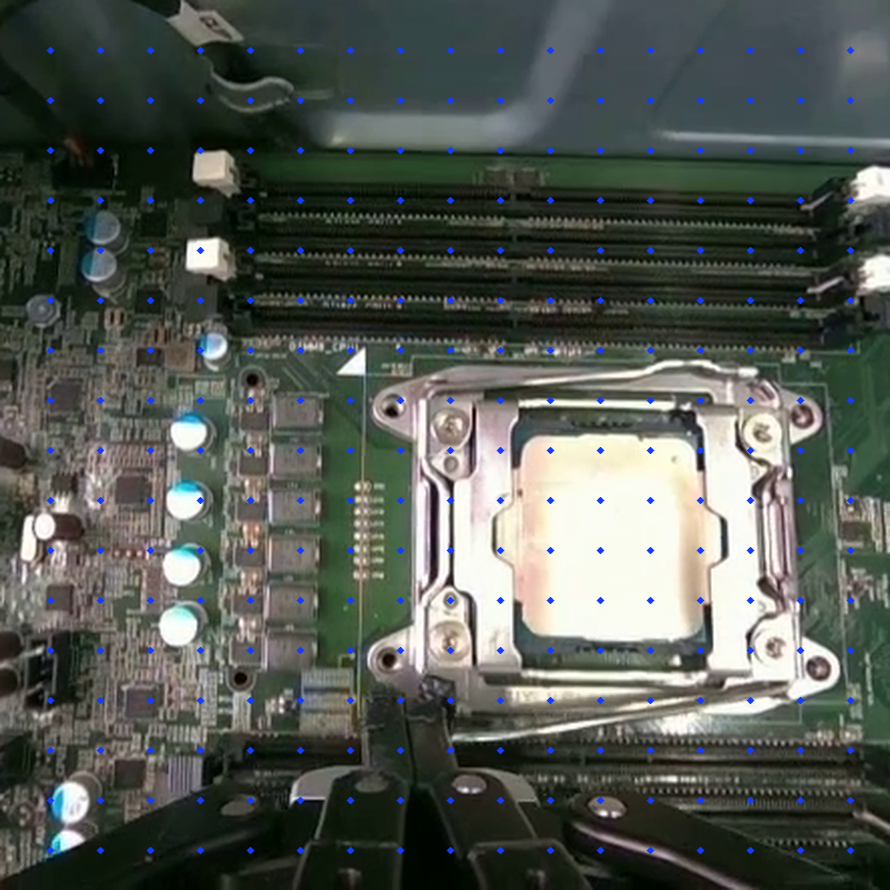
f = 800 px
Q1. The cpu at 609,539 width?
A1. approximately 1.8 in

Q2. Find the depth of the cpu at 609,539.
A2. approximately 6.8 in

